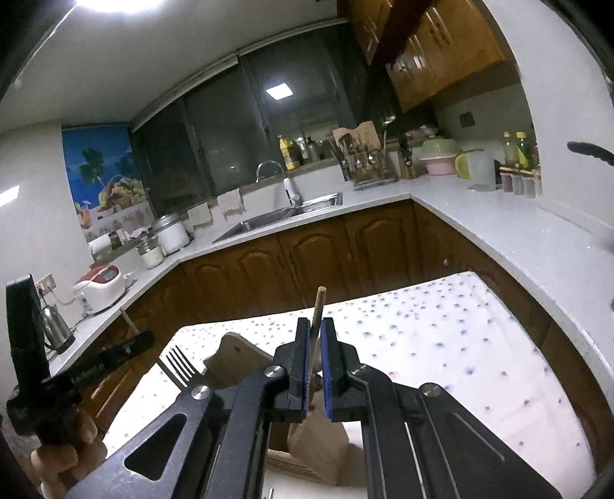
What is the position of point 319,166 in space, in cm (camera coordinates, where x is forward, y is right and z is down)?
(152.3, 5.4, -66.3)

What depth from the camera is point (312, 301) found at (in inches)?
53.18

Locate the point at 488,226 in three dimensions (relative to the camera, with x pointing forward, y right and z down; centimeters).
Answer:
(47.2, 44.7, -9.5)

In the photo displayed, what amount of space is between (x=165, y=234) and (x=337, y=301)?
4.310 feet

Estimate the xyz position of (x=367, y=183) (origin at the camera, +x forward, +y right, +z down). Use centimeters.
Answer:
(139.8, 34.6, -50.3)

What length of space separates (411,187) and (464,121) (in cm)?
63.7

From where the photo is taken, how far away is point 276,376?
0.075m

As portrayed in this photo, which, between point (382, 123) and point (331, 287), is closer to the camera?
point (331, 287)

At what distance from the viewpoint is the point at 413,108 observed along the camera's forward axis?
1.157 m

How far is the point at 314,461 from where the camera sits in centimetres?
13.9

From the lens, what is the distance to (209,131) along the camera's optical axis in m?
1.680

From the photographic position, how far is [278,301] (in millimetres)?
1384

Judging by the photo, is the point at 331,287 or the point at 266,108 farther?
the point at 266,108

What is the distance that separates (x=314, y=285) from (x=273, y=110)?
1383 millimetres

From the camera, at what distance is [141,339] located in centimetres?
17.6

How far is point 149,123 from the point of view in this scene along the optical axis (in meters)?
1.628

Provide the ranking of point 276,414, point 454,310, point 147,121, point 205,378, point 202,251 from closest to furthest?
point 276,414 → point 205,378 → point 454,310 → point 202,251 → point 147,121

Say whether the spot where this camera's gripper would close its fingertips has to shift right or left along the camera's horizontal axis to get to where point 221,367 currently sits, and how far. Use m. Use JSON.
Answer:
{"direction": "left", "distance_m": 0.091}

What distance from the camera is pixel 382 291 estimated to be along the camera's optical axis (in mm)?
1275

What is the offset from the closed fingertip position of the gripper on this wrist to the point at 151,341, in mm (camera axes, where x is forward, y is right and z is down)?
(63, -165, 43)

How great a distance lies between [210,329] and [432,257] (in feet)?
2.946

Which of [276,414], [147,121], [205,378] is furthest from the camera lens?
[147,121]

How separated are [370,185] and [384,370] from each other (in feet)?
4.308

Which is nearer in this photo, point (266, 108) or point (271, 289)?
point (271, 289)

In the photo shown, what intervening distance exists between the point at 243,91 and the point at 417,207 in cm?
165.1

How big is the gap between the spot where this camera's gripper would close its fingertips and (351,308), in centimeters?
35.2

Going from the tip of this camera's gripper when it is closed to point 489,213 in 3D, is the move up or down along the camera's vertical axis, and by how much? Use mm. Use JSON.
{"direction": "up", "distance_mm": 181}
